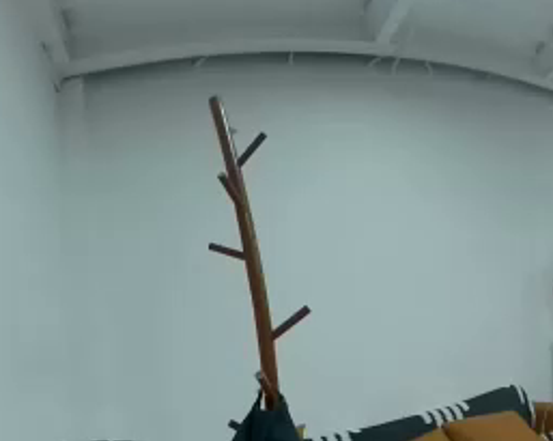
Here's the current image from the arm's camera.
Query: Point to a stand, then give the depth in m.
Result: (250, 259), 0.66 meters
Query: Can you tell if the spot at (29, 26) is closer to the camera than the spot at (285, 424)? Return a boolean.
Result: false
